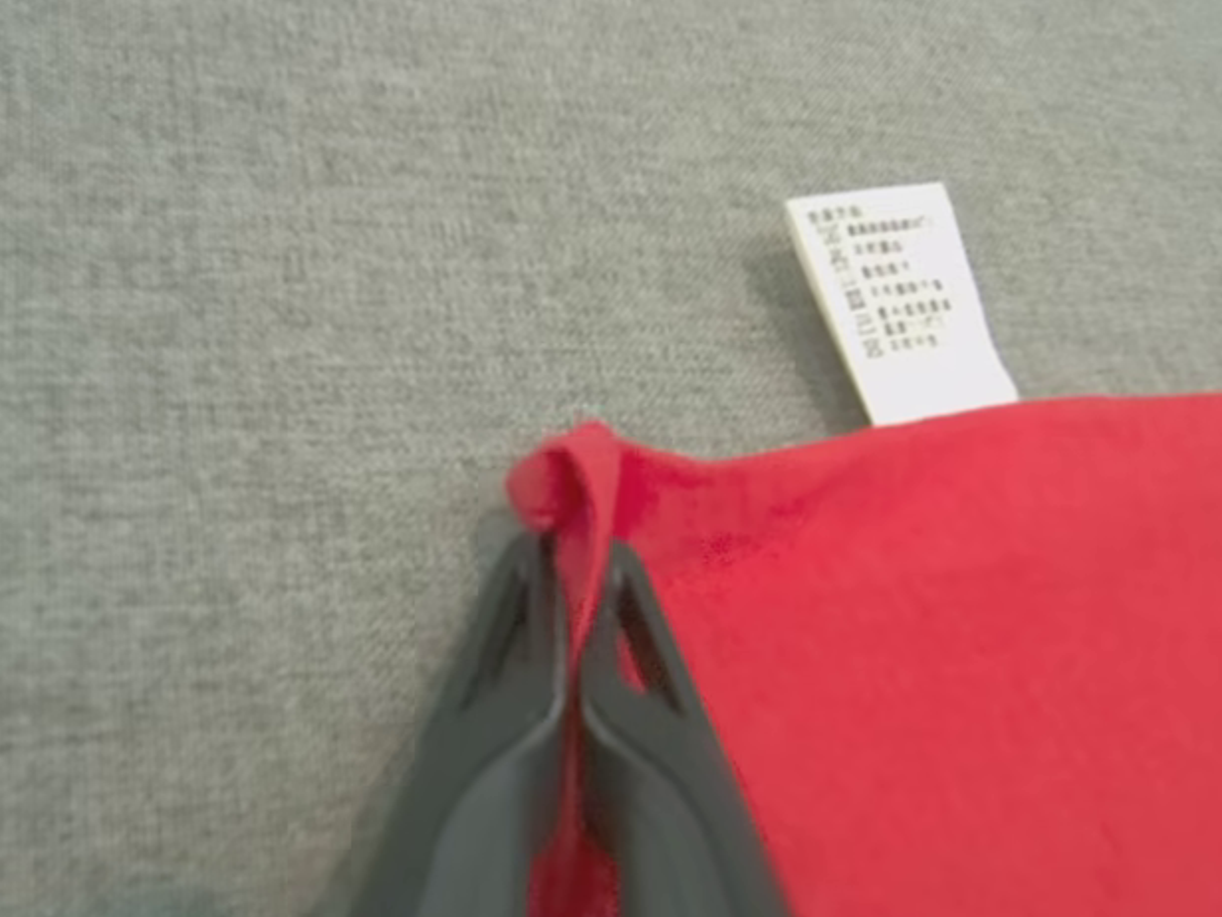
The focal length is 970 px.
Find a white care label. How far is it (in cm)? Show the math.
Location: (901, 302)
Edges: (861, 191), (940, 413)
Apparent span = √((940 − 861)² + (413 − 191)²) = 236 px
Real span ≈ 3.1 cm
Distance = focal length × real span ÷ apparent span = 970 × 3.1 ÷ 236 = 12.7 cm
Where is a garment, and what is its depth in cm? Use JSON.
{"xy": [1217, 788], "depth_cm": 11.3}
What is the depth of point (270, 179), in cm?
10.9
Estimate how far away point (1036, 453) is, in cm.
12.6
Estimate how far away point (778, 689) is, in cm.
10.2
